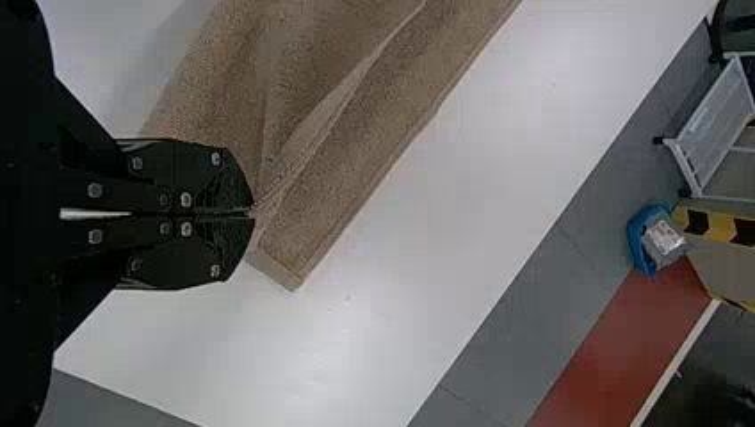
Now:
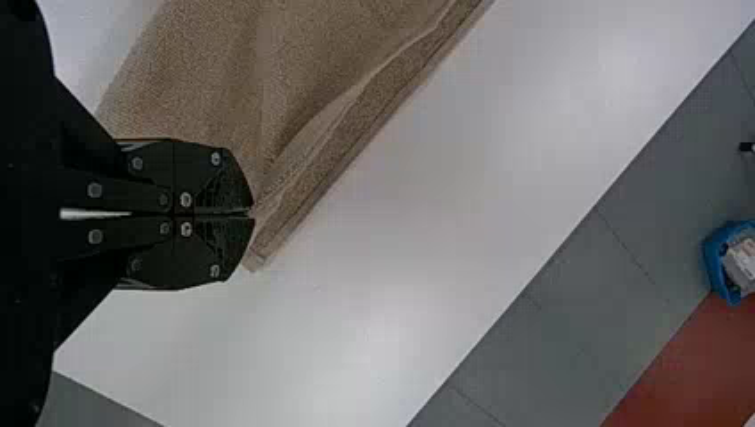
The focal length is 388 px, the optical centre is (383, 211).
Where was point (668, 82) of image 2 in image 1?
[616, 110]
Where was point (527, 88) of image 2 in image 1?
[512, 119]
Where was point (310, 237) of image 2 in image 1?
[339, 257]
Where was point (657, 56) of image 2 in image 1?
[608, 89]
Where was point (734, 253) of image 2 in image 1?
[651, 233]
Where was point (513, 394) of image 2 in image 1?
[472, 372]
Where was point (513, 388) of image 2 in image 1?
[472, 367]
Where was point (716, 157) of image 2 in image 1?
[636, 150]
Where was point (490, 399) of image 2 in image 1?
[452, 379]
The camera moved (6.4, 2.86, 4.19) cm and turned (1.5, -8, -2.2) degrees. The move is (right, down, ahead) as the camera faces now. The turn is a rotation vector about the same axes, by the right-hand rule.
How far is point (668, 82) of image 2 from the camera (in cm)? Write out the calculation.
Same point in image 1: (616, 110)
Lens distortion: small
With the camera's turn undone = (616, 110) rotated by (-1.5, 8, 2.2) degrees = (699, 122)
Shift in y = 122 - 82 = 40 px
Pixels from centre = 122 - 211 = -89 px
Depth = (focal length * move down - pixels from centre * move ahead) / shift = (388 * 2.86 - (-89) * 4.19) / 40 = (1109.68 - (-372.91)) / 40 = 1482.59 / 40 = 37.1 cm
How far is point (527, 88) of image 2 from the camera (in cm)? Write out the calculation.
Same point in image 1: (512, 119)
Lens distortion: small
With the camera's turn undone = (512, 119) rotated by (-1.5, 8, 2.2) degrees = (578, 131)
Shift in x = 578 - 527 = 51 px
Pixels from centre = 578 - 383 = 195 px
Depth = (focal length * move right - pixels from centre * move ahead) / shift = (388 * 6.4 - 195 * 4.19) / 51 = (2483.2 - 817.05) / 51 = 1666.15 / 51 = 32.7 cm
